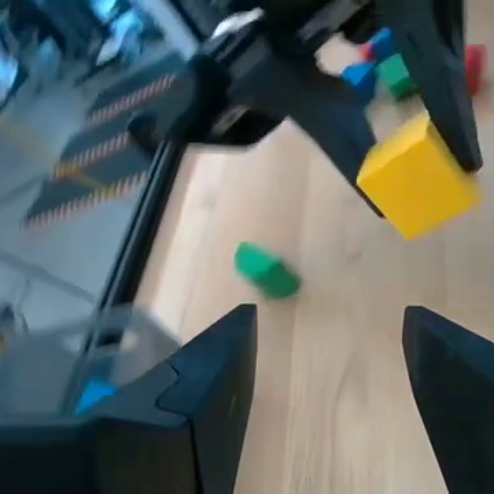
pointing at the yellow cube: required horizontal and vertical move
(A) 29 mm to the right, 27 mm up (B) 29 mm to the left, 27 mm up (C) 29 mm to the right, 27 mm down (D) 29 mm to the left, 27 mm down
A

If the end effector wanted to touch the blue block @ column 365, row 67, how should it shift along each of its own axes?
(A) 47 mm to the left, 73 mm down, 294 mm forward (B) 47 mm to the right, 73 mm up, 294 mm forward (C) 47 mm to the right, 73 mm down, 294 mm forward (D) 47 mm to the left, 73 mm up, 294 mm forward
B

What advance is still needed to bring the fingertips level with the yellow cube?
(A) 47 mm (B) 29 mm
A

